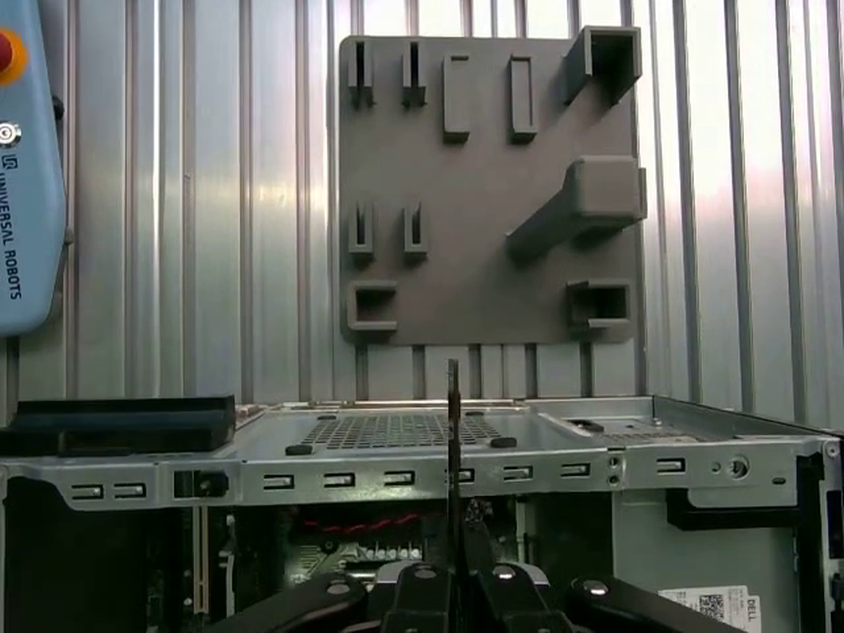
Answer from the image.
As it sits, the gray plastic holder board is 143 mm tall.
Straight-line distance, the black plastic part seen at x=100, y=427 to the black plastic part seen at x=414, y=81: 276 mm.
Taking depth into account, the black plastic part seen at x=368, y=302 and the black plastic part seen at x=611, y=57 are 238 mm apart.
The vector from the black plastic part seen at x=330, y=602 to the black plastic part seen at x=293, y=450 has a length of 105 mm.
